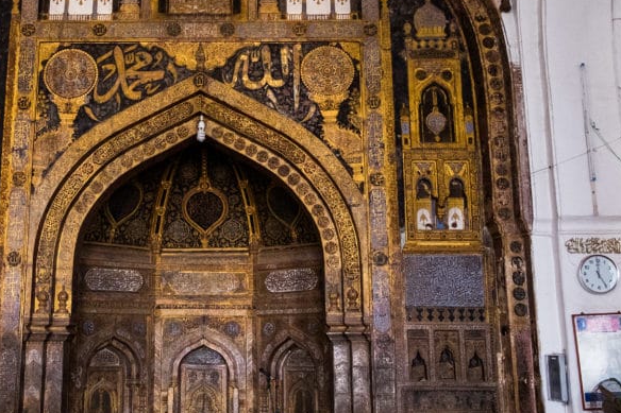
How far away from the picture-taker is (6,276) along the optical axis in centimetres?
800

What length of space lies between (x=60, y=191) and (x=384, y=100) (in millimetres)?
3101

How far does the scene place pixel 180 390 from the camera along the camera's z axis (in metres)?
9.63

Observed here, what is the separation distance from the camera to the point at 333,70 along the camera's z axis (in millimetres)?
8548

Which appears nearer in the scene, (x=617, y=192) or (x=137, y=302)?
(x=617, y=192)

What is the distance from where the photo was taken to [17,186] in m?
8.14

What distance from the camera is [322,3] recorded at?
28.6 ft

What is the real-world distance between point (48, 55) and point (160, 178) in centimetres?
190

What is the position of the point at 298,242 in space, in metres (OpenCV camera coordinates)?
(-0.13, 0.37, 9.48)

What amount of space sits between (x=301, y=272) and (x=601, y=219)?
2994 millimetres

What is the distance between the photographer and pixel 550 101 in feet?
26.9

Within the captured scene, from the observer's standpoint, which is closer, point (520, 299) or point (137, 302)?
point (520, 299)

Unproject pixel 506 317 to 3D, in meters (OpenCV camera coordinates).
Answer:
(1.66, 0.94, 8.13)

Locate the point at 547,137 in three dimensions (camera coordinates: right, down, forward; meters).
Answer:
(2.05, -0.61, 8.18)

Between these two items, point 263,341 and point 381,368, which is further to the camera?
point 263,341

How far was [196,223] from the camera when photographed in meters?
9.85

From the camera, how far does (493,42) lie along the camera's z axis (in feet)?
28.0

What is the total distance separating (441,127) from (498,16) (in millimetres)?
1149

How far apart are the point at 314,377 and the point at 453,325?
171 cm

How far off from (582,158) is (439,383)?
2.29 m

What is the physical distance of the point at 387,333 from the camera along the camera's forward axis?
8215 millimetres
